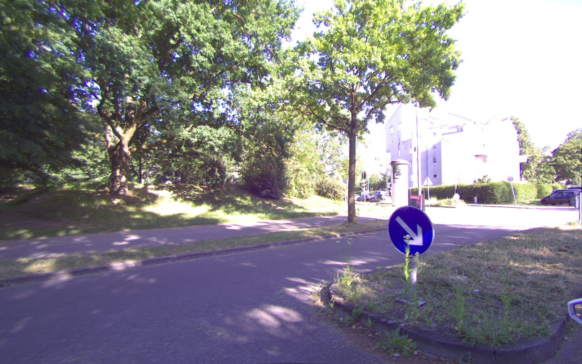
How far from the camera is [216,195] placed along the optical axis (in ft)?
70.7

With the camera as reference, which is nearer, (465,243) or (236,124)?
(465,243)

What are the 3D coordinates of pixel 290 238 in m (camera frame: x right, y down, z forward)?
(-0.08, 1.78, 10.13)

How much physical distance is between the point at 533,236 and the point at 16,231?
686 inches

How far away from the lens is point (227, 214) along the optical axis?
55.5 feet

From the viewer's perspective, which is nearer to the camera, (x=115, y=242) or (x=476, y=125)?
(x=115, y=242)

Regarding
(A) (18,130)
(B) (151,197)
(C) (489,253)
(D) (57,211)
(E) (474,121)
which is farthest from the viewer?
(E) (474,121)

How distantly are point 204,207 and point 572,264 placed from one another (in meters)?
17.1

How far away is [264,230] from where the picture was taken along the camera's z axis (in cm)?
1244

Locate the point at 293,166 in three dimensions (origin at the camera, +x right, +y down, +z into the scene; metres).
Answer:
(0.04, -1.43, 25.20)

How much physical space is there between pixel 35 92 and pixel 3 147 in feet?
6.32

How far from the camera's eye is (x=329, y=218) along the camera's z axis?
1679 centimetres

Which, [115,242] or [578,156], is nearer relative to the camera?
[115,242]

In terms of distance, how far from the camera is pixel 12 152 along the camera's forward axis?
8.59 metres

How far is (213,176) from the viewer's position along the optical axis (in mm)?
22874

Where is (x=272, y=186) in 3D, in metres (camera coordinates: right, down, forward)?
(-1.63, 0.19, 23.56)

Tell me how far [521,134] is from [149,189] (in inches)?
3572

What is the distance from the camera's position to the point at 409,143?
60.9 m

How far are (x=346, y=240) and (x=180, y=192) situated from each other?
14446 mm

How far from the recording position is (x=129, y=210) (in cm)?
1632

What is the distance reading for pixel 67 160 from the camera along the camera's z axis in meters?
10.1

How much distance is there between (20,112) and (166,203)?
34.4 feet

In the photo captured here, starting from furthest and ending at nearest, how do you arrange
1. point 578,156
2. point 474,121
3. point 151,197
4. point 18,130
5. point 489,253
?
1. point 578,156
2. point 474,121
3. point 151,197
4. point 18,130
5. point 489,253
